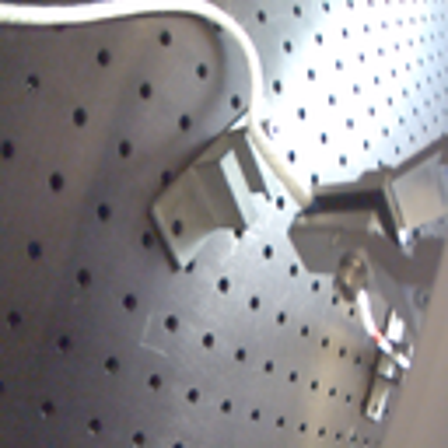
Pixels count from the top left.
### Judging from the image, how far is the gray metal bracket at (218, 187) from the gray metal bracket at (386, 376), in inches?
8.5 inches.

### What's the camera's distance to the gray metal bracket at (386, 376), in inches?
11.4 inches.

